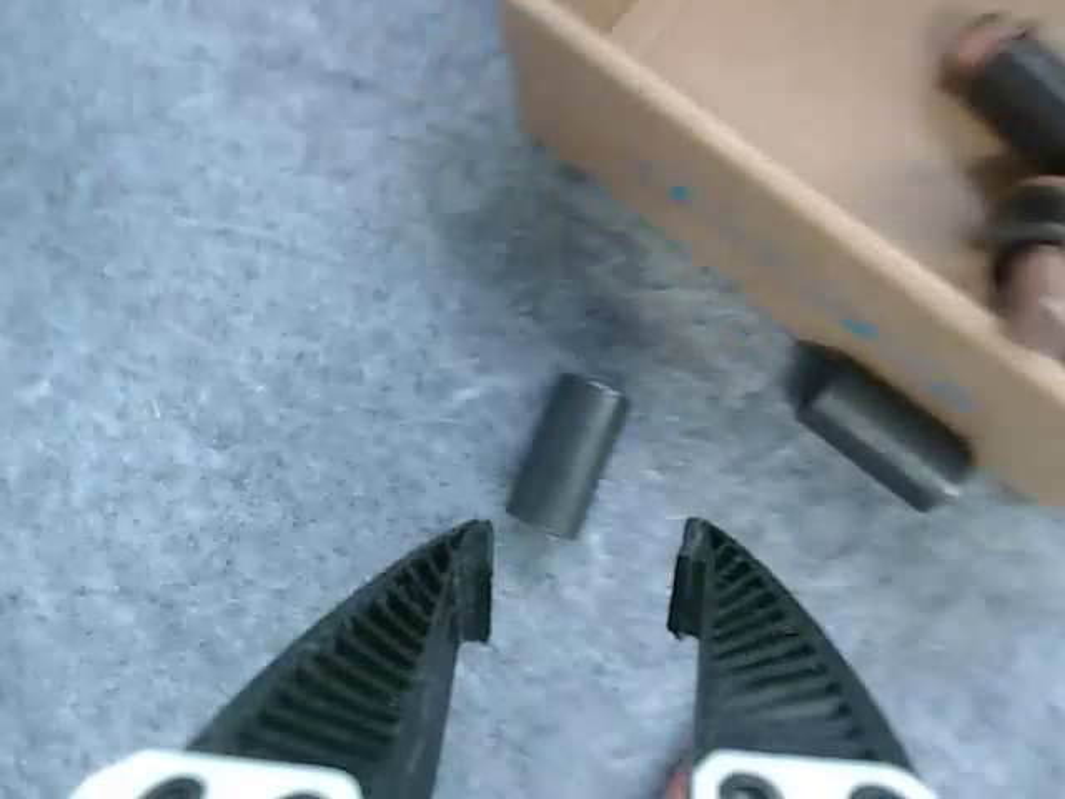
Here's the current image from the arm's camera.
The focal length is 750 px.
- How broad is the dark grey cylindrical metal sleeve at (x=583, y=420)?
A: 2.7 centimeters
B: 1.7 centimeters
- B
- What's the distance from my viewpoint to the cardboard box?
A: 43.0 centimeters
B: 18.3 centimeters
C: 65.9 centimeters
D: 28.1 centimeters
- B
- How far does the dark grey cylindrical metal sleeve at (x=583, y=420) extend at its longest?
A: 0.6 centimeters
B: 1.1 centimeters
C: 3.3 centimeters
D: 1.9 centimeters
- C
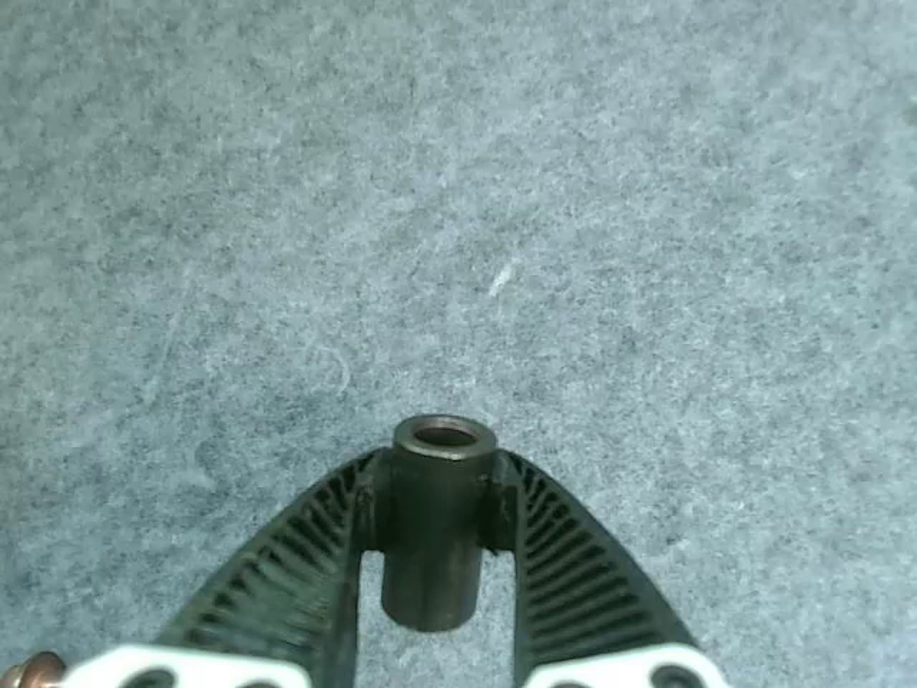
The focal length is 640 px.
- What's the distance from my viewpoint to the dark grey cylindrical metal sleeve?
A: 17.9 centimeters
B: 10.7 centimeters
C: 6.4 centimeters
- B
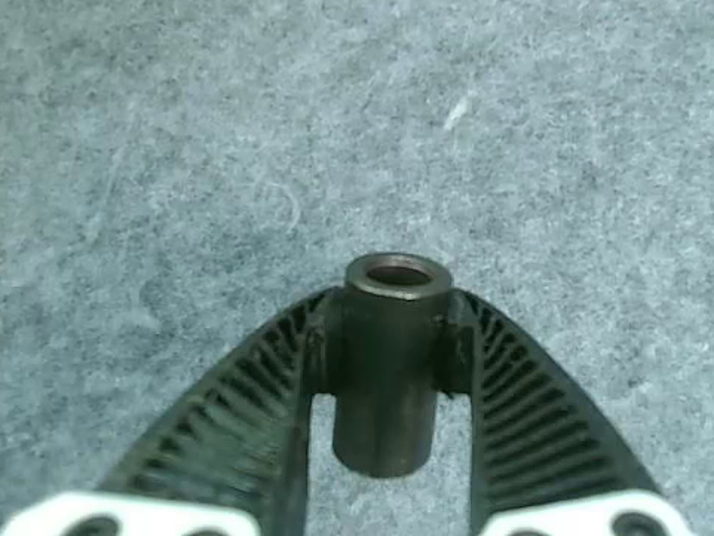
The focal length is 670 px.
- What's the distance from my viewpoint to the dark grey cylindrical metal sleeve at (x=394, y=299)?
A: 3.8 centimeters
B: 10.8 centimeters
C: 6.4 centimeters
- B
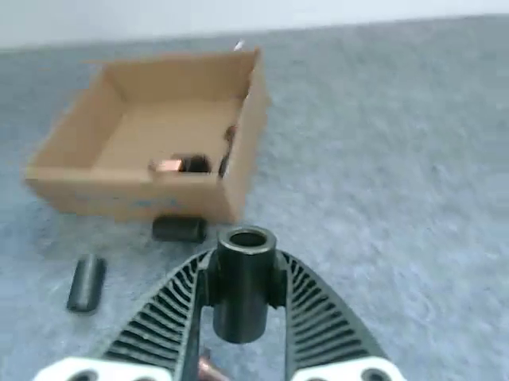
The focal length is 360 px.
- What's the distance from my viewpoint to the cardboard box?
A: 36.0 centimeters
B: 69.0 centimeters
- A
